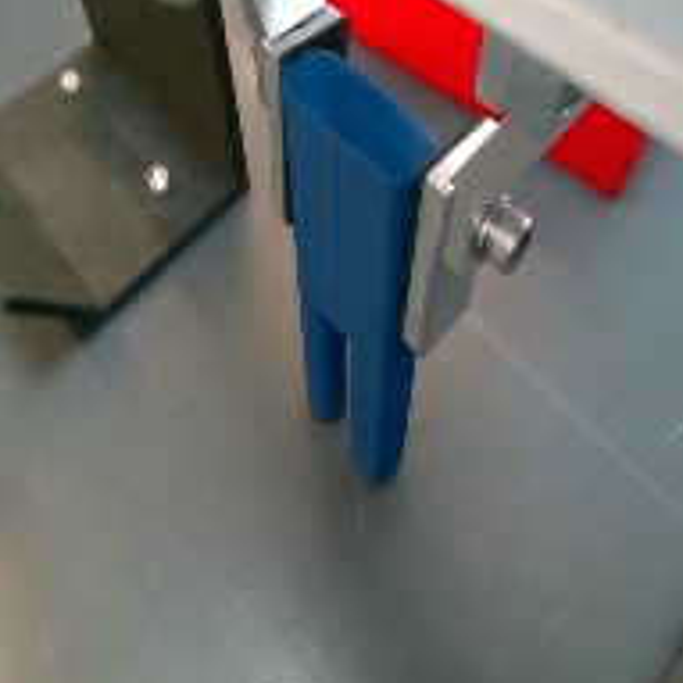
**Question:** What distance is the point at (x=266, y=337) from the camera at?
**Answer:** about 21.9cm

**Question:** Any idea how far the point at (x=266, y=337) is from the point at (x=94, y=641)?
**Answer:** about 9.9cm

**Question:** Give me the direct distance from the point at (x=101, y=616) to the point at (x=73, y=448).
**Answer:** about 5.0cm

